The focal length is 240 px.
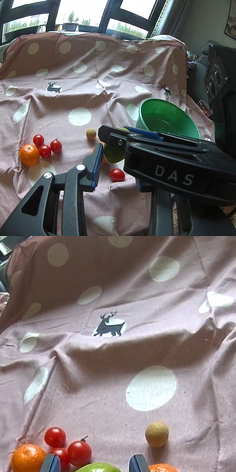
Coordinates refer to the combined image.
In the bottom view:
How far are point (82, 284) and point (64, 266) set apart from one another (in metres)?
0.084

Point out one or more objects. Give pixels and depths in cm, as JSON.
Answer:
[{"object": "pink polka-dot cloth", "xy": [173, 310], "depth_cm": 41.2}, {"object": "tan round fruit", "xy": [157, 433], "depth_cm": 22.8}]

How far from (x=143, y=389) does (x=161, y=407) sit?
0.040 m

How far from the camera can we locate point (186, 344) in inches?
12.07

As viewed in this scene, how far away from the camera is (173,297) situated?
0.434 metres

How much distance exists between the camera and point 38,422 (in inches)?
12.23

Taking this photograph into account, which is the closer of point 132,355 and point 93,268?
point 132,355

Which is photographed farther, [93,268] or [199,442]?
[93,268]

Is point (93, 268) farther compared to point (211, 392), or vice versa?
point (93, 268)

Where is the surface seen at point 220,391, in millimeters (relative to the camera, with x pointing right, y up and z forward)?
(111, -36, 235)

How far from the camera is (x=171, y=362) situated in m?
0.315

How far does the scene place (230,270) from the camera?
41.3 centimetres

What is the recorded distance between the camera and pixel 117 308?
484 millimetres

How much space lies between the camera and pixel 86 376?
0.357m

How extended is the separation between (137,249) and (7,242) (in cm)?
112.1

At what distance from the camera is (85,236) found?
22.99 inches

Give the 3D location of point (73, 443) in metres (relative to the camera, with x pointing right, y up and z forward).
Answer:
(-0.050, -0.101, 0.251)

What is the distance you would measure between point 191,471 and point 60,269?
0.607m
